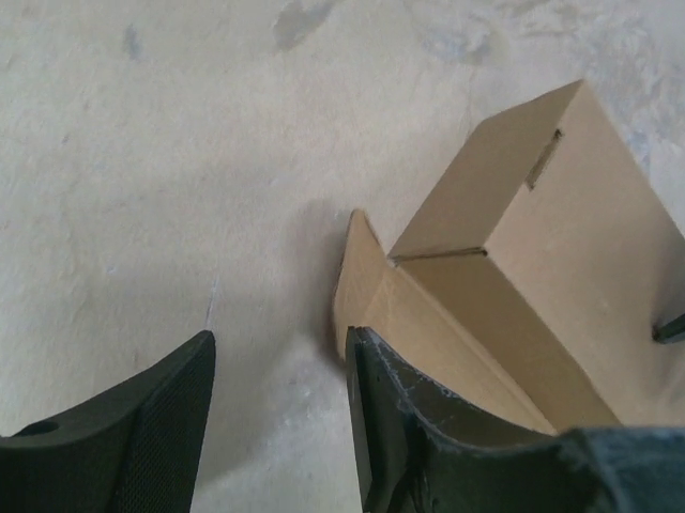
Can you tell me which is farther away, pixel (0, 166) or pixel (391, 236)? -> pixel (391, 236)
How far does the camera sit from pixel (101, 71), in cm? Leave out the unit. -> 13.9
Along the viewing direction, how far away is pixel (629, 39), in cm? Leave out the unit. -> 30.4
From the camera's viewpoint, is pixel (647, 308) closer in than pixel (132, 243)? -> No
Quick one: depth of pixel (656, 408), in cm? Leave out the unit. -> 19.5
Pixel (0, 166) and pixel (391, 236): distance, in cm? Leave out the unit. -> 13.7
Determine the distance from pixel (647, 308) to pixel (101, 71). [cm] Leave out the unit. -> 22.3
